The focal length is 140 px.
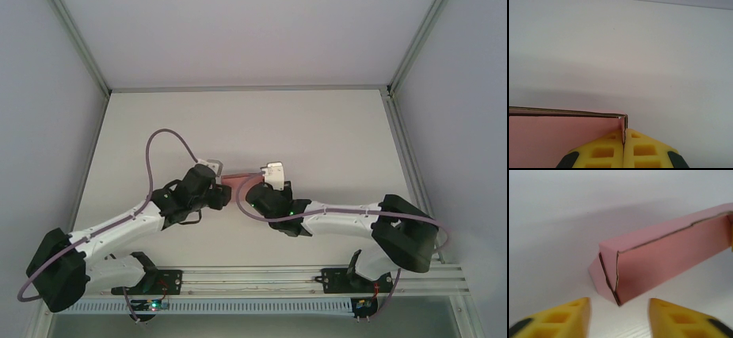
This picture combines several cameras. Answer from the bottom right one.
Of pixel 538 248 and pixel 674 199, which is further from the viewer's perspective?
pixel 674 199

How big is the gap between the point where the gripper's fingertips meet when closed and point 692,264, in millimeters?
76

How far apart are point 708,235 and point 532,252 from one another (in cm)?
20.4

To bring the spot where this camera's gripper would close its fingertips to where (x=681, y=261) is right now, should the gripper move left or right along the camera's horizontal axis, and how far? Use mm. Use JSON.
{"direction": "right", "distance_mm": 53}

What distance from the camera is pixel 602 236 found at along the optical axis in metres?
0.206

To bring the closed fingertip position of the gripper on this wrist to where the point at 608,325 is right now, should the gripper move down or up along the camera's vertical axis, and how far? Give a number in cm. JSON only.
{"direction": "down", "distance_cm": 5.8}

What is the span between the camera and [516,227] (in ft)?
0.579

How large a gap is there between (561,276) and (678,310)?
0.491ft

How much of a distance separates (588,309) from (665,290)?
151mm

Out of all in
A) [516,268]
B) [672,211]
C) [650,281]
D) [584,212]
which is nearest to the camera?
[650,281]

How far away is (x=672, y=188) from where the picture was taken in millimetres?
271

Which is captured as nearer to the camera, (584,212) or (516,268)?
(516,268)

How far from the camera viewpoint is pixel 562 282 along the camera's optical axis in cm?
17.5

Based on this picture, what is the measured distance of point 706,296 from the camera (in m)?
0.226

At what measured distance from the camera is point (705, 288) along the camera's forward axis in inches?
9.07

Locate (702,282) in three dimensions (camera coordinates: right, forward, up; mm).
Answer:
(141, 232, -49)

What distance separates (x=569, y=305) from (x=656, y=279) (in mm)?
69

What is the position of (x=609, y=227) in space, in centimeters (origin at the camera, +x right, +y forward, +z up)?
(-1.6, 21.3, 4.1)

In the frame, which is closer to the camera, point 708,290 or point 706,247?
point 706,247

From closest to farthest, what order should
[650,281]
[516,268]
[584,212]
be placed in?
[650,281]
[516,268]
[584,212]

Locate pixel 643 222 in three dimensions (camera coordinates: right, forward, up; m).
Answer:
(0.040, 0.233, 0.053)

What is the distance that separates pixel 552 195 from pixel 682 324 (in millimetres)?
222

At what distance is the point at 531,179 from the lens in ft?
0.645

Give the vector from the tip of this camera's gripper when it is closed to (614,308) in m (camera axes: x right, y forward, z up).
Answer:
(-0.009, 0.089, -0.038)

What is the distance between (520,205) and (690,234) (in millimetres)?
214

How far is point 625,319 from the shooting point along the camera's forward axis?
0.601ft

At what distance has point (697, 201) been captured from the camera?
0.930ft
